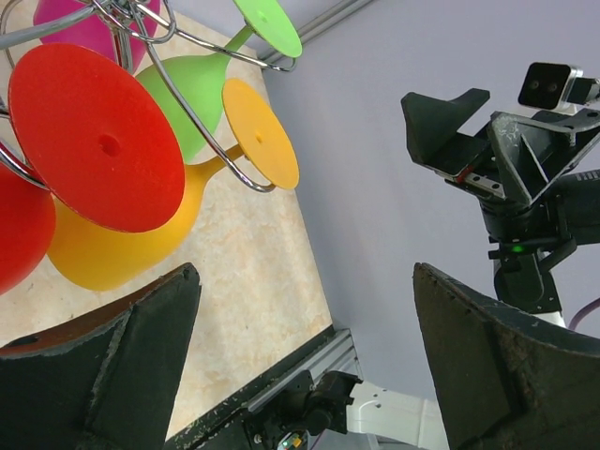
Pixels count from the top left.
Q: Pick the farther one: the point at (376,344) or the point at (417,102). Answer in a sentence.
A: Between the point at (376,344) and the point at (417,102), the more distant from the lens is the point at (376,344).
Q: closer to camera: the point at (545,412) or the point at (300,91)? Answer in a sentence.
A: In the comparison between the point at (545,412) and the point at (300,91), the closer to the camera is the point at (545,412).
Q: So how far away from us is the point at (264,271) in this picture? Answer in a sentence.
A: The point at (264,271) is at a depth of 28.3 inches.
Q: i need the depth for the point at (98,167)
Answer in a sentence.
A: As far as I can tell, the point at (98,167) is 5.2 inches from the camera.
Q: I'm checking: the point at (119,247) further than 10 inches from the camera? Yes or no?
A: no
